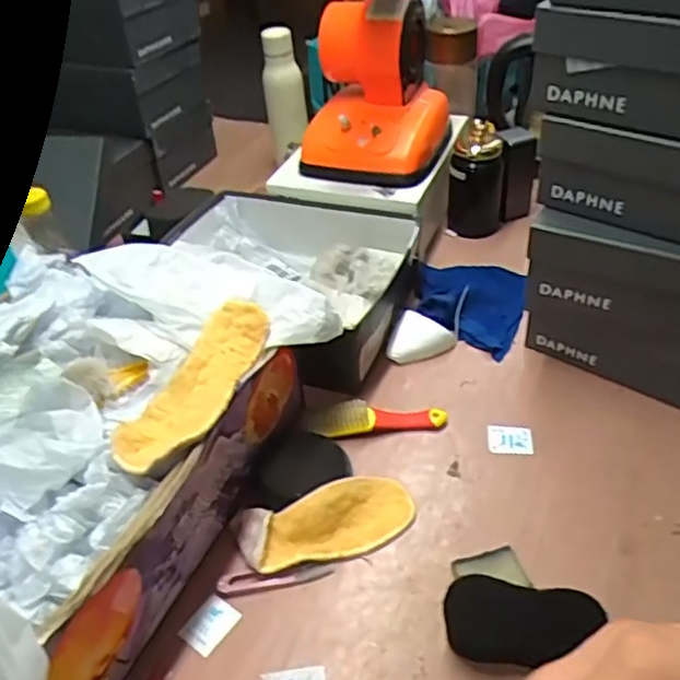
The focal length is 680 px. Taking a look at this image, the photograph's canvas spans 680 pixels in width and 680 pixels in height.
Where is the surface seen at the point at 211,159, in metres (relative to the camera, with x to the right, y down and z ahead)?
(-0.228, -0.321, 1.211)

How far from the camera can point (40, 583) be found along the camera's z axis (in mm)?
465

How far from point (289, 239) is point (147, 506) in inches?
21.32

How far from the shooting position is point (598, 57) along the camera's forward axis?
579 mm

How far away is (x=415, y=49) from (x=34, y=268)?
1.845 feet

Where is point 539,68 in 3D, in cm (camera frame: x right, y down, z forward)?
(18.5, -25.2, 63.3)

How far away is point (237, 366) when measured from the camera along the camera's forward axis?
0.608m

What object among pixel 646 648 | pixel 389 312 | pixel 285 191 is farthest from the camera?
pixel 285 191

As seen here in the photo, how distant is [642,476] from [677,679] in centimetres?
48.4

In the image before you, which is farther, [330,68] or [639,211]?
[330,68]

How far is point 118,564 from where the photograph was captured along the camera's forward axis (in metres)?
0.476

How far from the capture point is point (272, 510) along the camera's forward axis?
0.641 meters

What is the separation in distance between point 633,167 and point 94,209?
28.14 inches

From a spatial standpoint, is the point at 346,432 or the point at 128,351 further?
the point at 346,432

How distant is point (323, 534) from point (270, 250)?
476mm

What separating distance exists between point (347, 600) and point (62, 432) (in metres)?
0.279

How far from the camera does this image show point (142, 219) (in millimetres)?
942

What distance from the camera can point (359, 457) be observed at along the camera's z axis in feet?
2.276

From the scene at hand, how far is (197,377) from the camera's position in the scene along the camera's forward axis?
1.969 feet

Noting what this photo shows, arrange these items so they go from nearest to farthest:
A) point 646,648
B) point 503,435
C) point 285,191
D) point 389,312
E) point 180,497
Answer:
point 646,648
point 180,497
point 503,435
point 389,312
point 285,191

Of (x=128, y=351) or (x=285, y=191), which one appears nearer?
(x=128, y=351)

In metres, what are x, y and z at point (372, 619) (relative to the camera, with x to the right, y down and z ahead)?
(0.028, 0.239, 0.584)

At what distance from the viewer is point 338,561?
0.622 meters
